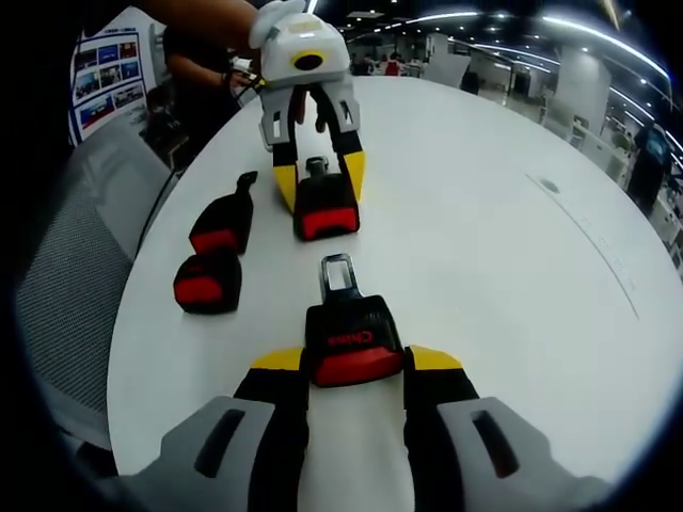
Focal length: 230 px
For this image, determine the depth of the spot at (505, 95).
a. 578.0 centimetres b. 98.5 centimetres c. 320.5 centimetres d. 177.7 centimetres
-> c
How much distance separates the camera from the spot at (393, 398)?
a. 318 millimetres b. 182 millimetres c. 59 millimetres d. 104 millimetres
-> d
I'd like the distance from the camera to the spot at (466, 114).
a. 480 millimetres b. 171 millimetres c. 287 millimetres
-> a
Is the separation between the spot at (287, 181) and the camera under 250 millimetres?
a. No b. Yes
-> b
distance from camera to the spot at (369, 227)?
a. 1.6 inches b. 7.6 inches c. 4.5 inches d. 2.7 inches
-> b
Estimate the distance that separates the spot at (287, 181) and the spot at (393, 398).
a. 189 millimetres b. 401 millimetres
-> a
